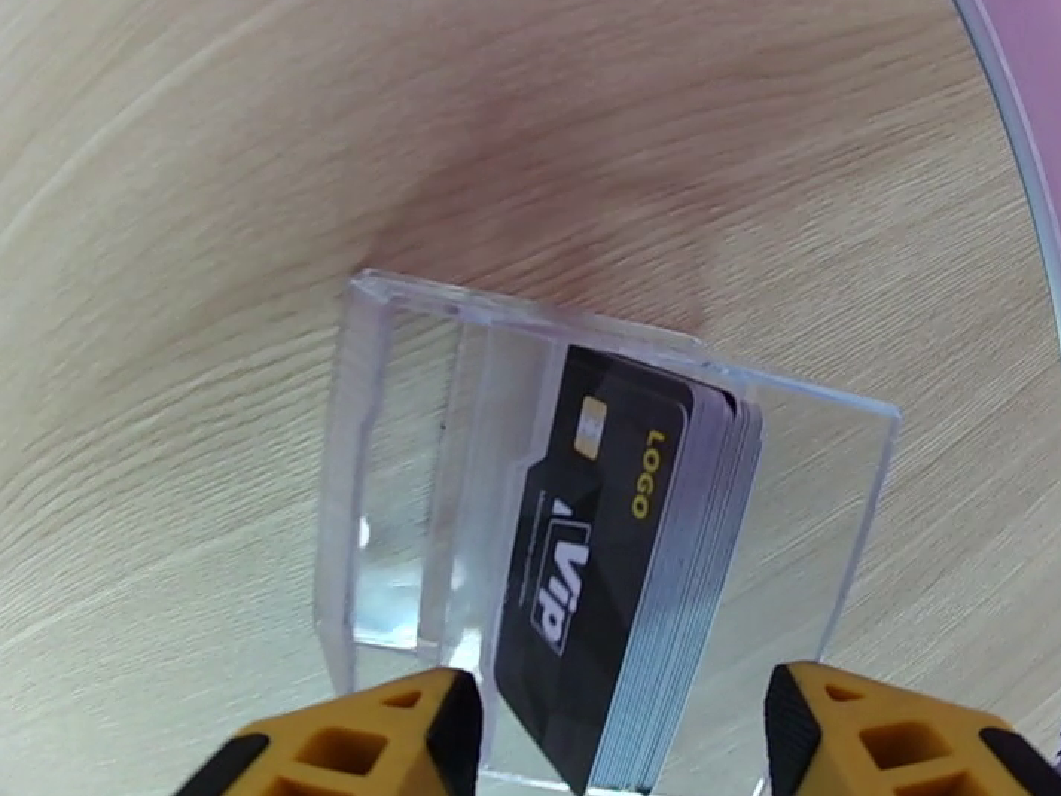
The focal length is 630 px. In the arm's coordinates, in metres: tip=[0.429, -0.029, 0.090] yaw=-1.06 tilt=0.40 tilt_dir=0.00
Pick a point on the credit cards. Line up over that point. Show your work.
Credit cards: at (627, 558)
Where the gripper would land: (607, 641)
Gap right in the picture ≈ 0.004 m
Gap up in the picture ≈ 0.016 m
Picture right, in the arm's axes = (cos(yaw), sin(yaw)) = (cos(-1.06), sin(-1.06)) = (0.489, -0.872)
Picture up, in the arm's axes = (-sin(yaw), cos(yaw)) = (0.872, 0.489)
Move = gap right × picture right + gap up × picture up = 0.004 × (0.489, -0.872) + 0.016 × (0.872, 0.489) = (0.016, 0.004) m
New position = tip + move = (0.429, -0.029) + (0.016, 0.004) = (0.445, -0.025) m
Distance to move = √(0.016² + 0.004²) = 0.016 m
Lined up already (within 0.02 m)? 0.016 < 0.02, so yes
